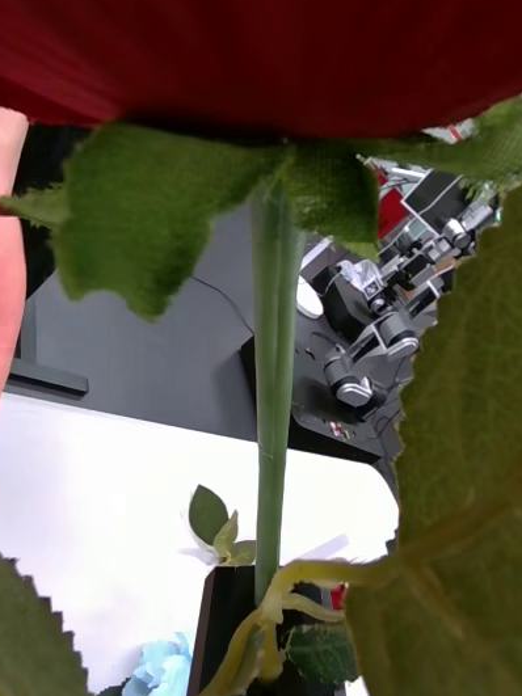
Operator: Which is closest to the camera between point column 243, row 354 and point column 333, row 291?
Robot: Point column 243, row 354
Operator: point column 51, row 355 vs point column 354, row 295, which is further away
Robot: Point column 354, row 295
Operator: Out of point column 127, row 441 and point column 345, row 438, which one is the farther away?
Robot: Point column 345, row 438
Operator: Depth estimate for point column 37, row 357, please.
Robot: 1.62 m
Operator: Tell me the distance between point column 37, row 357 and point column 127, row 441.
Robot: 1.17 m
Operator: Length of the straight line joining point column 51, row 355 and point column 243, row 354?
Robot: 1.07 m
